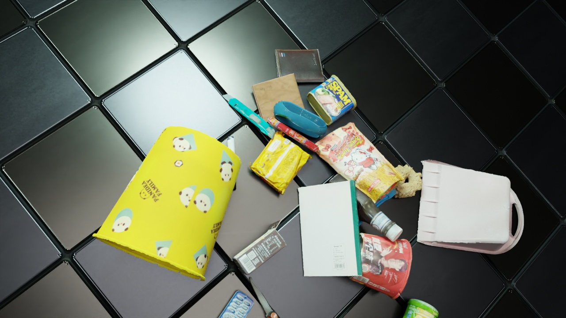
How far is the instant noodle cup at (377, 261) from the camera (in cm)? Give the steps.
Edge pixels: (405, 239), (391, 298)
True span ≈ 13.9 cm
Span in the image = √((405 - 391)² + (298 - 239)²) = 61 px
Focal length ≈ 410 px
Depth = focal length · true span / span in the image = 410 · 13.9 / 61 = 93.4 cm
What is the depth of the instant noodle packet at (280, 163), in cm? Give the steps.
Edge pixels: (296, 144), (265, 182)
True span ≈ 11.8 cm
Span in the image = √((296 - 265)² + (182 - 144)²) = 49 px
Depth = focal length · true span / span in the image = 410 · 11.8 / 49 = 98.7 cm
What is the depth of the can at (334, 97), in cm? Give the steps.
Edge pixels: (319, 85), (342, 116)
True span ≈ 9.8 cm
Span in the image = √((342 - 319)² + (116 - 85)²) = 39 px
Depth = focal length · true span / span in the image = 410 · 9.8 / 39 = 103.0 cm
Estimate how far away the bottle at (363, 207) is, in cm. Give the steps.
Edge pixels: (332, 177), (396, 239)
True span ≈ 20.6 cm
Span in the image = √((396 - 332)² + (239 - 177)²) = 89 px
Depth = focal length · true span / span in the image = 410 · 20.6 / 89 = 94.9 cm
